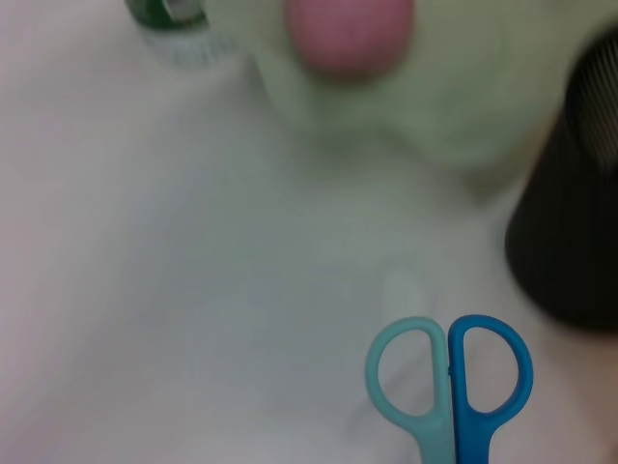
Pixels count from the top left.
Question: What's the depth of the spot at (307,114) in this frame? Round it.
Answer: Approximately 0.31 m

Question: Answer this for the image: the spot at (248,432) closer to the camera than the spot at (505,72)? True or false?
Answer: True

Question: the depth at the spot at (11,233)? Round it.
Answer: Approximately 0.30 m

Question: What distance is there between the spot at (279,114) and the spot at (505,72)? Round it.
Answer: Approximately 0.12 m

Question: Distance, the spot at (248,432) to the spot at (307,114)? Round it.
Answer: Approximately 0.16 m

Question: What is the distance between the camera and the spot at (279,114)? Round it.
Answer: Approximately 0.31 m

